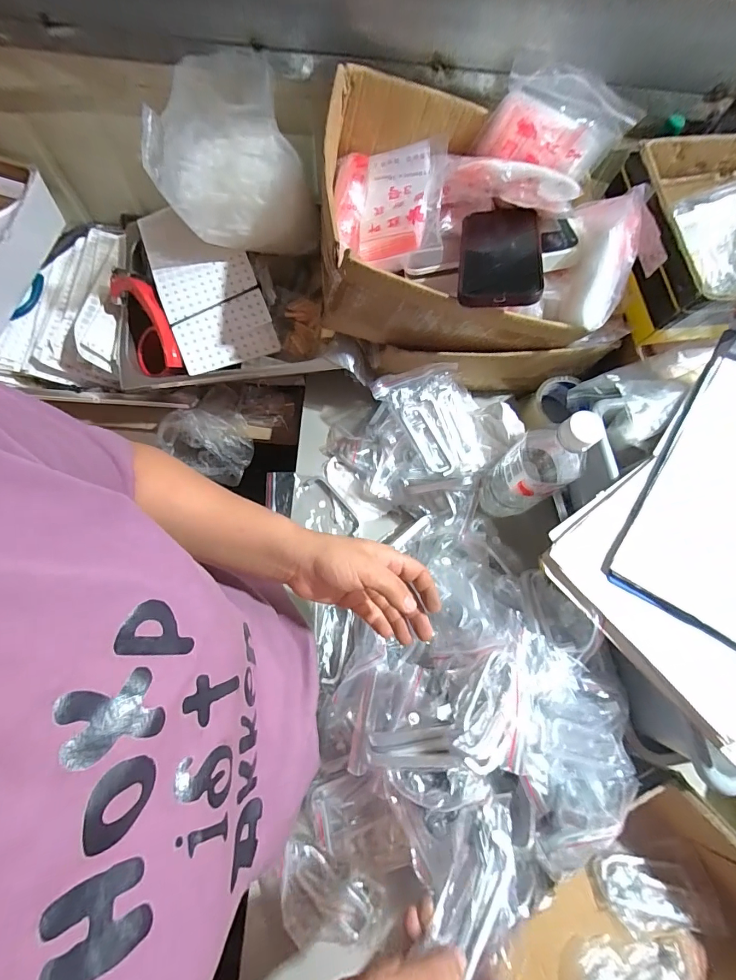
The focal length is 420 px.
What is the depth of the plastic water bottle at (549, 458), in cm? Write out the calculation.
Opposite edges: (478, 502), (603, 425)
Actual size ≈ 17.1 cm
Size in the image = √((603 − 478)² + (502 − 425)²) = 147 px
Depth = focal length × actual size / size in the image = 420 × 17.1 / 147 = 48.9 cm
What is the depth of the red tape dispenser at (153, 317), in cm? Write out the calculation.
Opposite edges: (121, 272), (163, 374)
Actual size ≈ 14.9 cm
Size in the image = √((163 − 121)² + (374 − 272)²) = 110 px
Depth = focal length × actual size / size in the image = 420 × 14.9 / 110 = 56.9 cm
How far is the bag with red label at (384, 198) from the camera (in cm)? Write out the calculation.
Opposite edges: (393, 149), (393, 272)
Actual size ≈ 14.4 cm
Size in the image = 272 − 149 = 123 px
Depth = focal length × actual size / size in the image = 420 × 14.4 / 123 = 49.2 cm
